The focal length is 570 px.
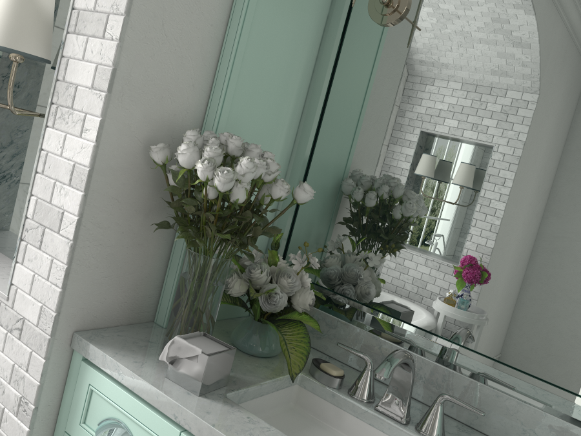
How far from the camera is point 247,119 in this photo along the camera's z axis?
1.84m

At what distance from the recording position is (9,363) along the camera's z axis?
1645 millimetres

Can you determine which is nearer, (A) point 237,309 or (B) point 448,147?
(B) point 448,147

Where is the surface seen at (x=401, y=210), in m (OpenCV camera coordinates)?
(0.36, -0.03, 1.84)

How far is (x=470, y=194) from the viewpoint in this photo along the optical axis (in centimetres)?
172

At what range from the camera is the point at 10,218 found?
2.02m

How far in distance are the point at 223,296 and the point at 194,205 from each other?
17.6 inches

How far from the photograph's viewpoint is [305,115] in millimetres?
2054

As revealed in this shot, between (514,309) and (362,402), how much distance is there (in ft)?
1.67

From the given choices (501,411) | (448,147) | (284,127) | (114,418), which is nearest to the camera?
(114,418)

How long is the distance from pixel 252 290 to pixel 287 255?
17.6 inches

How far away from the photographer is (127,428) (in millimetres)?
1469

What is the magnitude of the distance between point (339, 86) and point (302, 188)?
0.58 metres

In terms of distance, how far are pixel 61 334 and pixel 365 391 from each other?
34.0 inches

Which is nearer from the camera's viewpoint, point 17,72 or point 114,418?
point 114,418

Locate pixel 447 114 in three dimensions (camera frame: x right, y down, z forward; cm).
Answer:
(49, -32, 177)

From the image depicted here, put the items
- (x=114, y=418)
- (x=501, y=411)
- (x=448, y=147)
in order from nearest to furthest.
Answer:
(x=114, y=418) < (x=501, y=411) < (x=448, y=147)

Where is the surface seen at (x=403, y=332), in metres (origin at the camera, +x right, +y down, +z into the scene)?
(0.35, 0.36, 1.80)

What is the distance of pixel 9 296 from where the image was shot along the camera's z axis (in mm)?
1664

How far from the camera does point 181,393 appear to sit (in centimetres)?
141

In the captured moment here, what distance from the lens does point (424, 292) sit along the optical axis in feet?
5.87

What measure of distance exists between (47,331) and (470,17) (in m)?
1.53

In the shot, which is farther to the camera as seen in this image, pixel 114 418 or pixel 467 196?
pixel 467 196
